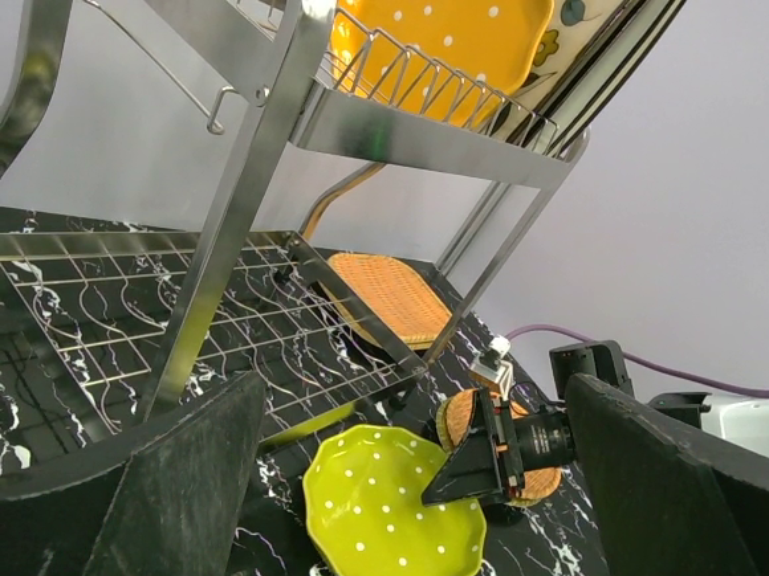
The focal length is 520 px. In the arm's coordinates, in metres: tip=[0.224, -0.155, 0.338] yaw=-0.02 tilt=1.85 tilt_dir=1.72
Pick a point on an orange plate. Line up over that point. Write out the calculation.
Orange plate: pixel (487, 39)
Going straight down, the gripper lands: below the image
Gap right in the image ≈ 0.002 m
Gap up in the image ≈ 0.342 m
Image right, in the arm's axes = (cos(yaw), sin(yaw)) = (cos(-0.02), sin(-0.02)) = (1.000, -0.020)
Image up, in the arm's axes = (-sin(yaw), cos(yaw)) = (0.020, 1.000)
Move = gap right × image right + gap up × image up = 0.002 × (1.000, -0.020) + 0.342 × (0.020, 1.000) = (0.009, 0.342) m
Goal = tip + move = (0.224, -0.155) + (0.009, 0.342) = (0.233, 0.187) m
Length of the move = √(0.009² + 0.342²) = 0.342 m
Already lined up (within 0.02 m)? 0.342 ≥ 0.02, so no
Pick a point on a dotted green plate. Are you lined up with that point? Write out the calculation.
Dotted green plate: pixel (405, 552)
Going straight down, the gripper lands: below the image
Gap right in the image ≈ 0.163 m
Gap up in the image ≈ 0.192 m
Image right, in the arm's axes = (cos(yaw), sin(yaw)) = (cos(-0.02), sin(-0.02)) = (1.000, -0.020)
Image up, in the arm's axes = (-sin(yaw), cos(yaw)) = (0.020, 1.000)
Move = gap right × image right + gap up × image up = 0.163 × (1.000, -0.020) + 0.192 × (0.020, 1.000) = (0.167, 0.189) m
Goal = tip + move = (0.224, -0.155) + (0.167, 0.189) = (0.391, 0.034) m
Length of the move = √(0.167² + 0.189²) = 0.252 m
Lined up (within 0.02 m)? 0.252 ≥ 0.02, so no
